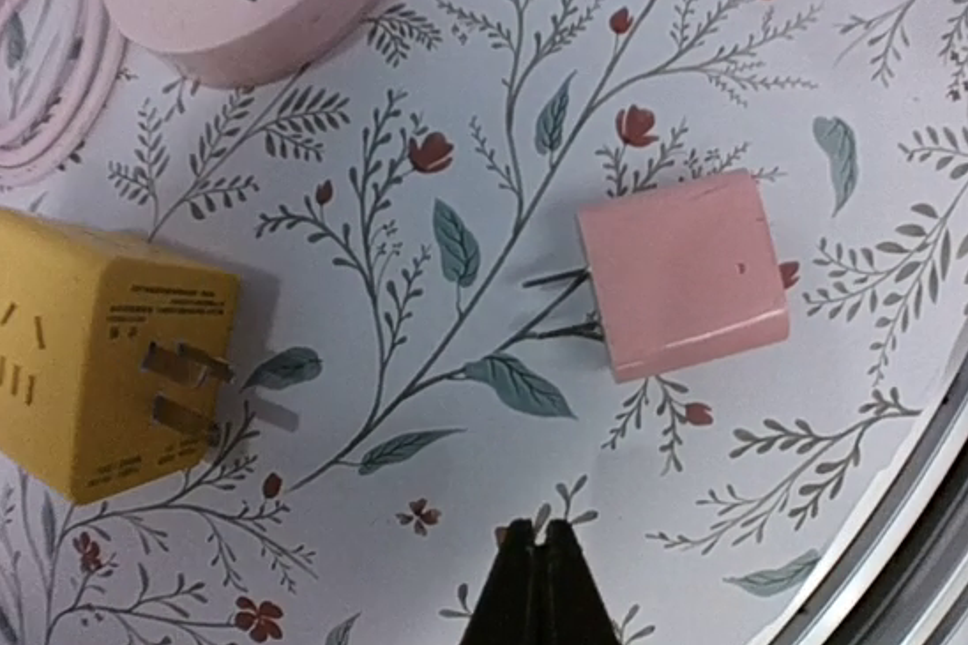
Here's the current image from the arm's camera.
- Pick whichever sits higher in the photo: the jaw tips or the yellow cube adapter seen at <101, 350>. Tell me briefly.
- In the photo, the yellow cube adapter seen at <101, 350> appears higher than the jaw tips.
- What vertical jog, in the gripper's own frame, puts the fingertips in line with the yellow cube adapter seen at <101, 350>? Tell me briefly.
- Move 2.1 cm up.
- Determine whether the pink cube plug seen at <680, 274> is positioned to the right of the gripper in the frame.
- yes
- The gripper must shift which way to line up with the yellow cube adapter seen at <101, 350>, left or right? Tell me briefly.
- Left for the yellow cube adapter seen at <101, 350>.
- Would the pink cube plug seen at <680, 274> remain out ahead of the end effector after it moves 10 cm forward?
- no
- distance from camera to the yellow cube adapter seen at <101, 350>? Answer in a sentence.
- The yellow cube adapter seen at <101, 350> sits about 10.4 cm away.
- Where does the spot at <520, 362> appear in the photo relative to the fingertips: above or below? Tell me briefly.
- In the photo, the spot at <520, 362> is above the fingertips.
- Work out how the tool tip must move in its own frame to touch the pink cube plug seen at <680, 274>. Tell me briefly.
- You'd move 3.0 cm right, 2.5 cm up and 5.2 cm forward.
